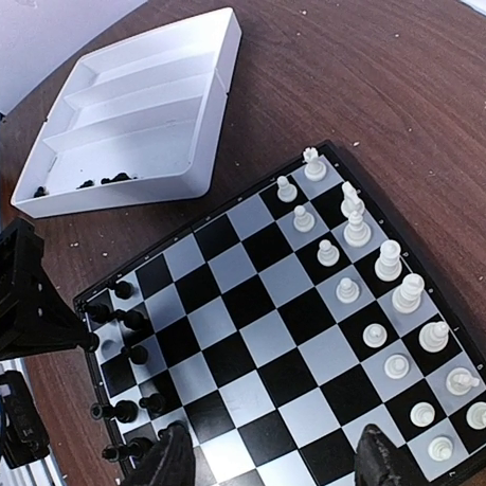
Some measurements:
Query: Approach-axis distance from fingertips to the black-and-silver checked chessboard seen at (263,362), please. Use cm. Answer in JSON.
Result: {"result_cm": 12.9}
